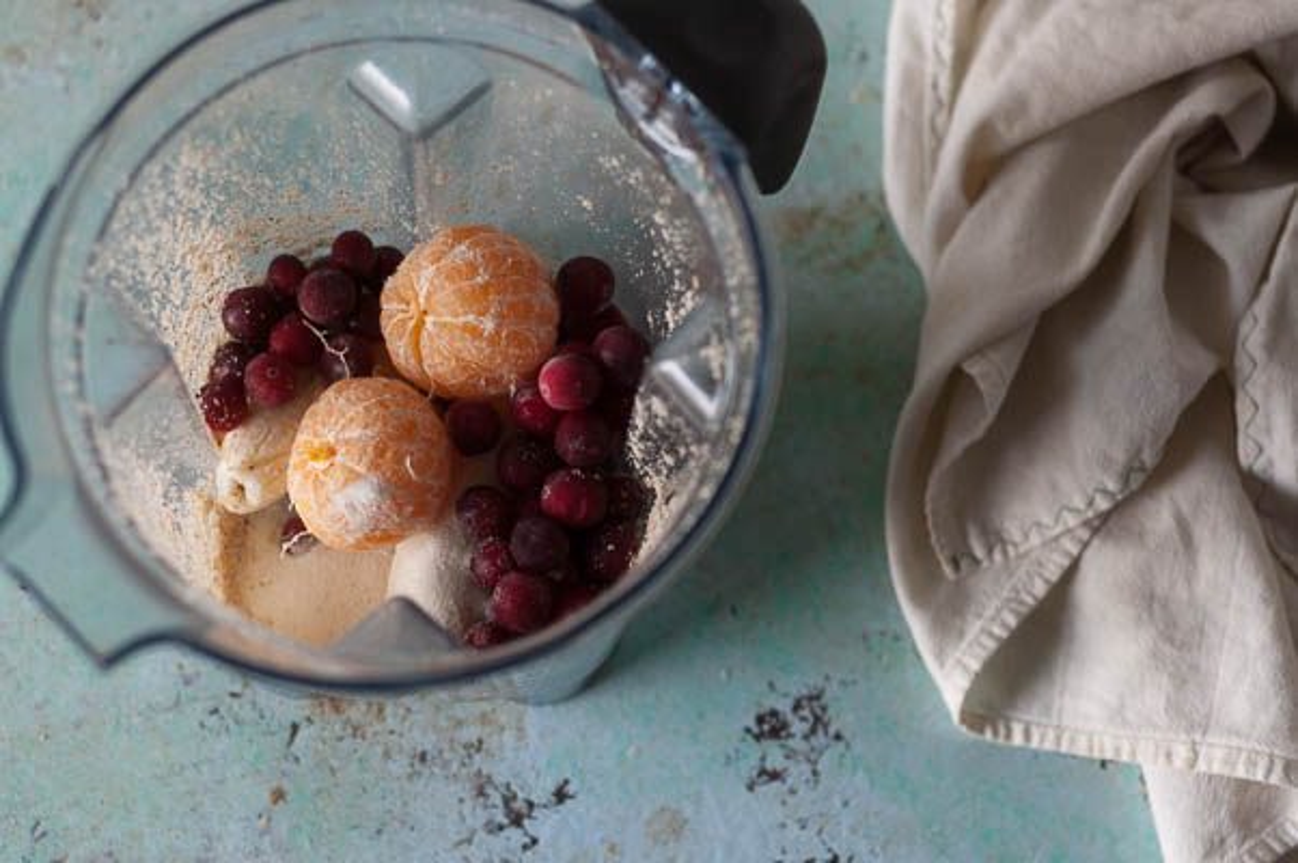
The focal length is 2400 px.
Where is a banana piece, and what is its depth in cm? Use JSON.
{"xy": [259, 456], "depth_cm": 72.3}
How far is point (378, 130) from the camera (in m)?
0.751
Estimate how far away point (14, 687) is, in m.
0.778
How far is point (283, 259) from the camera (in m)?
0.746
